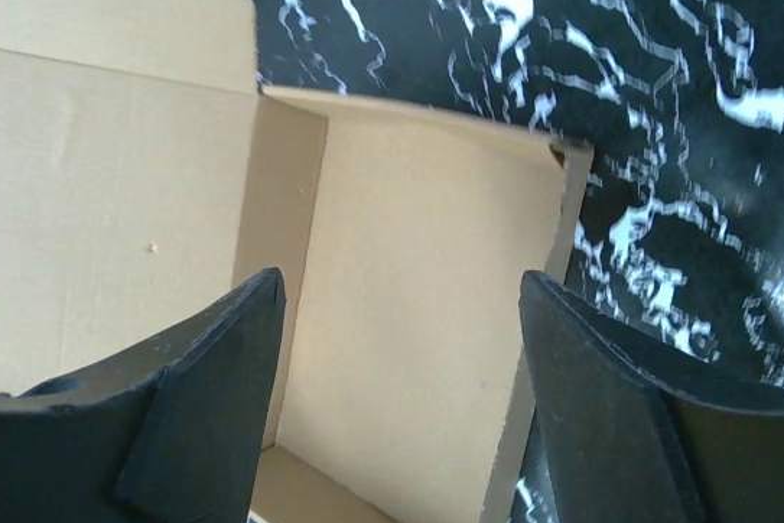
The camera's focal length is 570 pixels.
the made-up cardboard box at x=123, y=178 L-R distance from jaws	left: 15.9cm
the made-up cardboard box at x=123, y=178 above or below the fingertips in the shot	above
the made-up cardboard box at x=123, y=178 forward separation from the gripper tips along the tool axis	13.9cm
